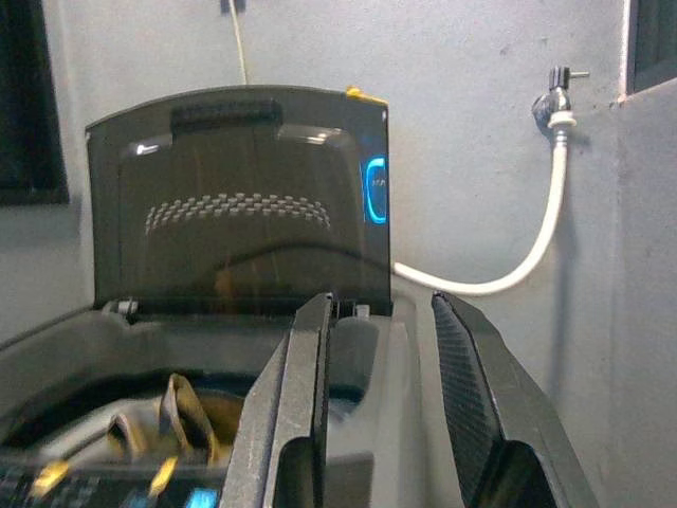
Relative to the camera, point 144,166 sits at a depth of 588 millimetres.
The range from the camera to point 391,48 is 689 millimetres.
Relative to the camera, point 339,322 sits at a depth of 528 millimetres.
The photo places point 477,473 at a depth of 73 millimetres.
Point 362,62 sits 699 millimetres from the camera.
